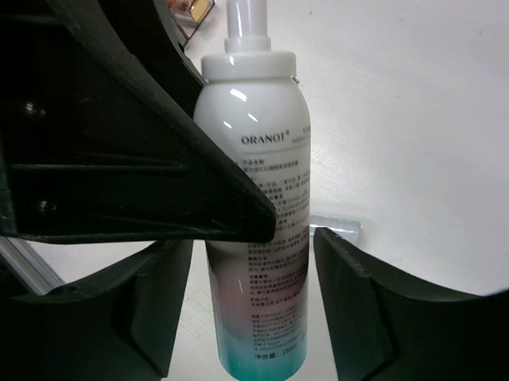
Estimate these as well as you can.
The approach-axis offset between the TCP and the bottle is 0.6 cm.
